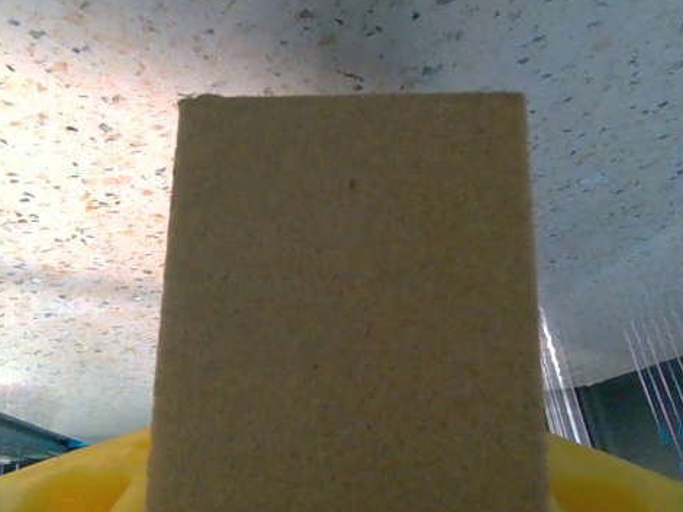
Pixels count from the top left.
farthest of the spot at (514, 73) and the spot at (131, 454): spot at (514, 73)
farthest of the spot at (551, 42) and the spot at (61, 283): spot at (61, 283)
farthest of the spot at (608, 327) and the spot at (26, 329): spot at (608, 327)
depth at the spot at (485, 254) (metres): 0.057
